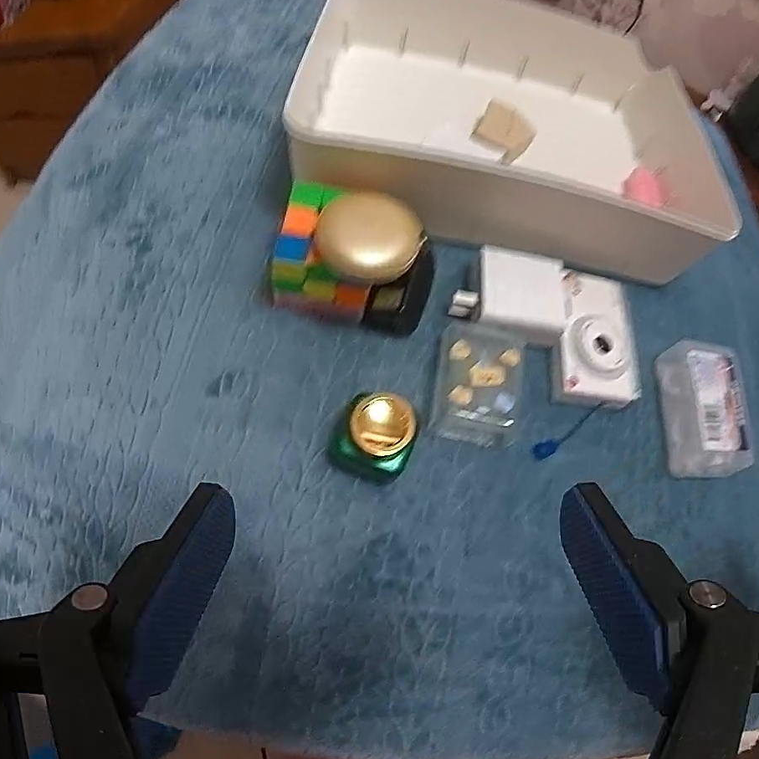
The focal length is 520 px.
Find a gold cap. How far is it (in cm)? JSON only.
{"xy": [370, 239], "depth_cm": 25.8}
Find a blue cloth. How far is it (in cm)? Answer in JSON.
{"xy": [119, 364], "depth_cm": 27.7}
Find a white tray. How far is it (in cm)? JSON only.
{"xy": [407, 58], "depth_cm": 42.9}
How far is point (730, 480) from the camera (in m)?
0.313
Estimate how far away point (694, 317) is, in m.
0.369
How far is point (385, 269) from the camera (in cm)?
25.5
